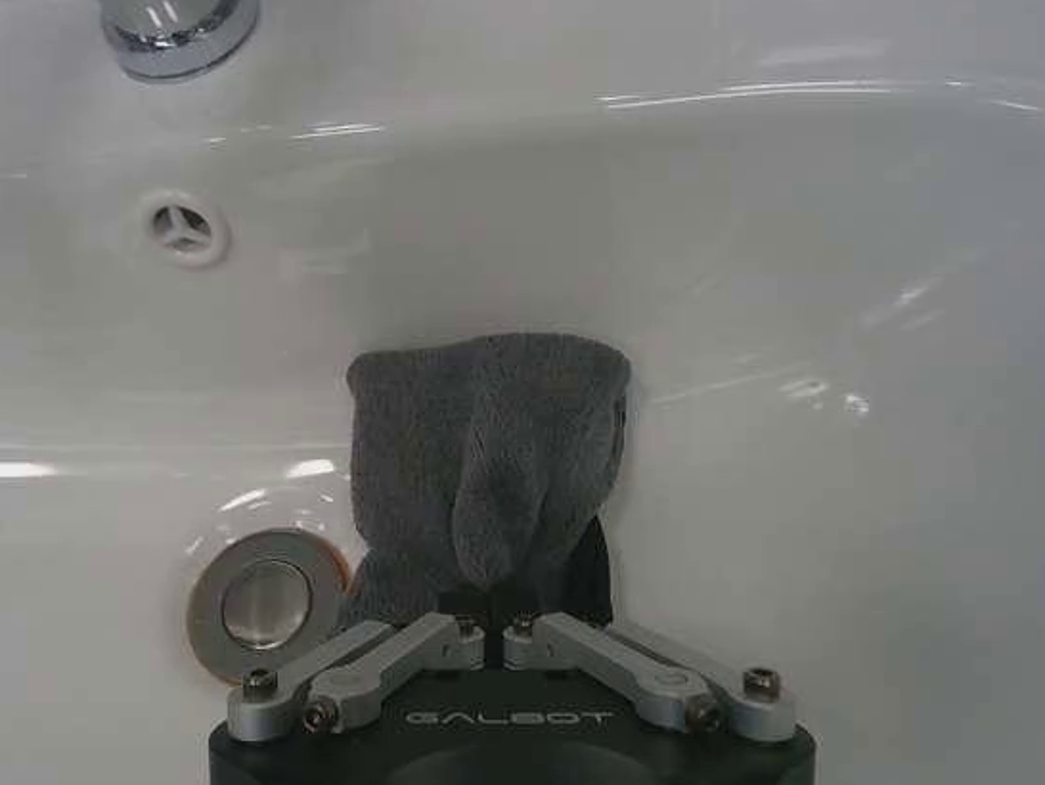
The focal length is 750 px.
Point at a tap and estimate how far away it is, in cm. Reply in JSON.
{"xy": [173, 10], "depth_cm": 21.0}
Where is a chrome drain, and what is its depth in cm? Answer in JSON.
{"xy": [261, 605], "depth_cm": 26.4}
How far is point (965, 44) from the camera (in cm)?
17.8
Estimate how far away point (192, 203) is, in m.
0.212
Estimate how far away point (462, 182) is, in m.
0.204
